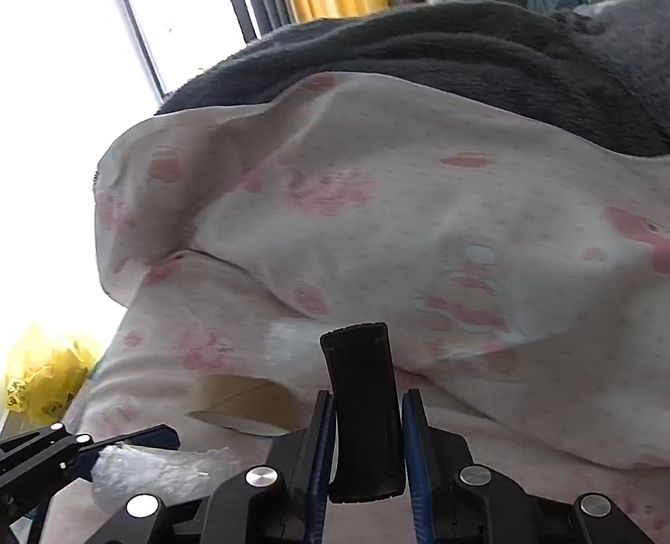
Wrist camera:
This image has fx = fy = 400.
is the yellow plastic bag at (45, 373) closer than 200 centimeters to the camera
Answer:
yes
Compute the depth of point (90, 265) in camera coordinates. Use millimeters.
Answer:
I'd say 1357 millimeters.
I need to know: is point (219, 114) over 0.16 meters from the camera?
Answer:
yes
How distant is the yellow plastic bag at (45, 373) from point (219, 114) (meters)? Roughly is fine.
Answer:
The distance is about 0.96 meters.
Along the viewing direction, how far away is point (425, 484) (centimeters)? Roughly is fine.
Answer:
Around 7 centimeters.
